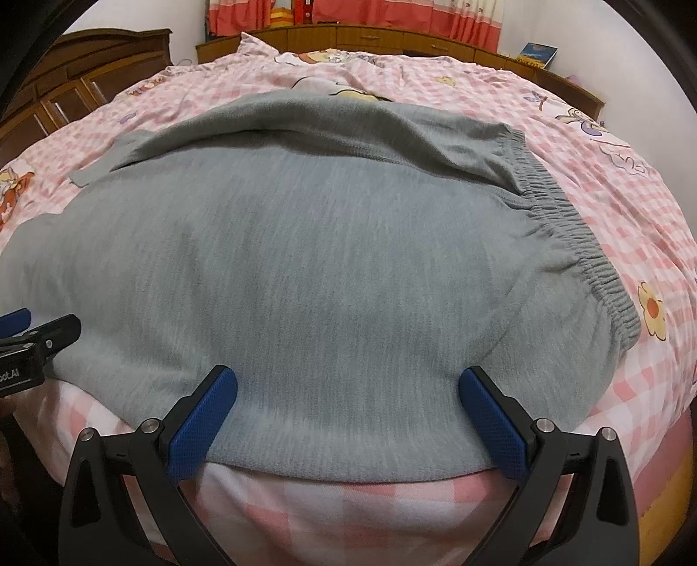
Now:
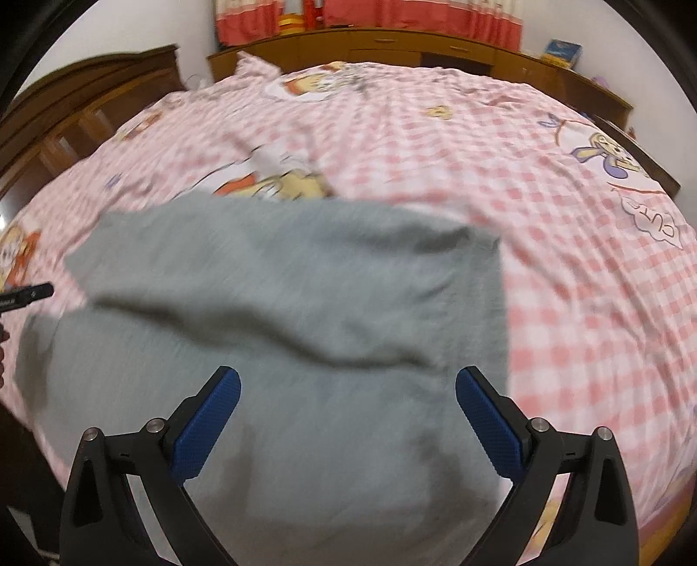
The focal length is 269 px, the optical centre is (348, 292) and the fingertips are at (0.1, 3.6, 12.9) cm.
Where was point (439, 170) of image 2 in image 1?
[464, 105]
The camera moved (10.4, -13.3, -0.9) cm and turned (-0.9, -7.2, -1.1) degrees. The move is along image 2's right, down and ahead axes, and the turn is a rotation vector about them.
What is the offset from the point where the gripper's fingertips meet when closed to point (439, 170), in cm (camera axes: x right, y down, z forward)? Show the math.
Match in image 1: (464, 105)
Lens distortion: too large to triangulate
Depth by eye ≈ 27.9 cm
Right of the camera ≈ 10.7 cm
Down from the camera ≈ -14.2 cm
Offset = (right, down, depth) - fingertips = (10.7, -14.2, 27.9) - (0.1, 3.6, 12.9) = (10.6, -17.8, 15.0) cm
Between the fingers? no
